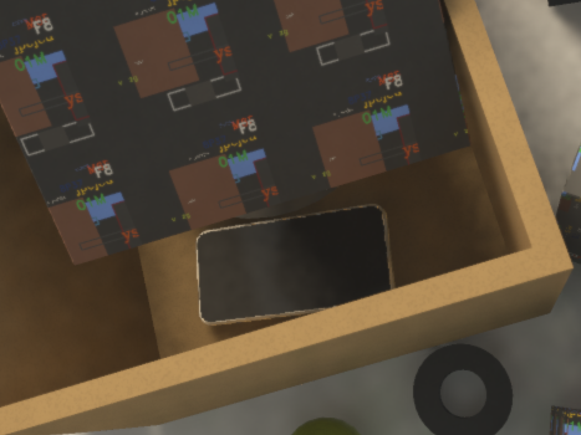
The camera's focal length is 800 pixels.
**Question:** what depth is the spot at pixel (322, 285) at
(in centimeters) Round it.
**Answer:** 58 centimetres

**Question:** distance from camera to the phone near (292, 265) (centimeters)? Round it.
**Answer:** 59 centimetres

**Question:** Could you tell me how far apart the box near (217, 59) and the phone near (292, 265) really are (centimeters)? Round it.
**Answer:** 23 centimetres

**Question:** is the box near (217, 59) behind the spot at pixel (212, 249) depth-wise
**Answer:** no

**Question:** Is it the case that the spot at pixel (570, 420) lies farther from the camera than the spot at pixel (358, 225)?
**Answer:** no

**Question:** The spot at pixel (427, 77) — depth (centimeters)? Round it.
**Answer:** 40 centimetres

